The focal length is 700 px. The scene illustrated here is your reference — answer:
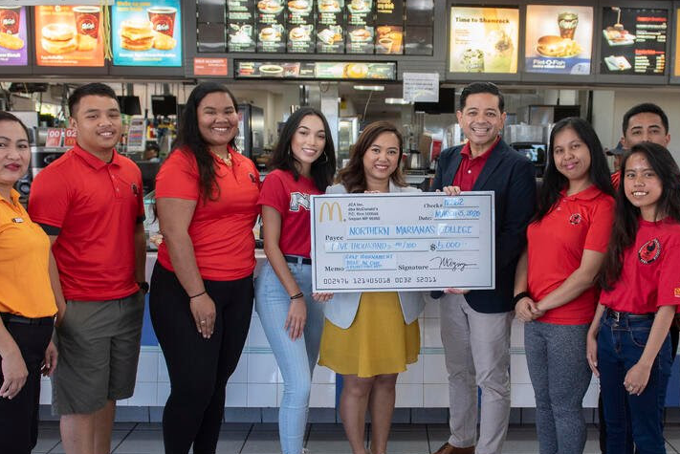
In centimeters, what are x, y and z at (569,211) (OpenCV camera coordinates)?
(91, -6, 271)

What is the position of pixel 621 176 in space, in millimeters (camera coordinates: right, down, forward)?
(1073, -195, 2587)

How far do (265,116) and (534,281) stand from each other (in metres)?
6.22

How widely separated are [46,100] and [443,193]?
7911mm

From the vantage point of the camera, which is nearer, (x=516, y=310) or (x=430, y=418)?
(x=516, y=310)

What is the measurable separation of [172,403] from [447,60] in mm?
4294

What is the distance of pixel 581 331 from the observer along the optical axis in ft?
8.92

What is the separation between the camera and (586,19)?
6.17m

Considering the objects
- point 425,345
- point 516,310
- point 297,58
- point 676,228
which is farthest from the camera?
point 297,58

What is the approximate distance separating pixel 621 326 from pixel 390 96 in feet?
15.5

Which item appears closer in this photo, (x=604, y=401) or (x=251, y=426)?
(x=604, y=401)

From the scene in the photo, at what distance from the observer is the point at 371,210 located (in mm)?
2985

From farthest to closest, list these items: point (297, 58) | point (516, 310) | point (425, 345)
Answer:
point (297, 58)
point (425, 345)
point (516, 310)

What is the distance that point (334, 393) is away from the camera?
3859 millimetres

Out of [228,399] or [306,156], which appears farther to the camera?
[228,399]

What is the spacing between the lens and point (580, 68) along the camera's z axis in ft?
20.3

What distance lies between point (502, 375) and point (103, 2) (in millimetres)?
2690

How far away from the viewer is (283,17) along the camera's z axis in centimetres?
632

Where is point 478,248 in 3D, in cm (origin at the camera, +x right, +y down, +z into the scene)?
(59, 9, 295)

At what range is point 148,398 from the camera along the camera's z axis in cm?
396

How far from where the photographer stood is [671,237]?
2399 millimetres

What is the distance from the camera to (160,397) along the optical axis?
395 cm

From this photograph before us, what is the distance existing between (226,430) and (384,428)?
117 cm
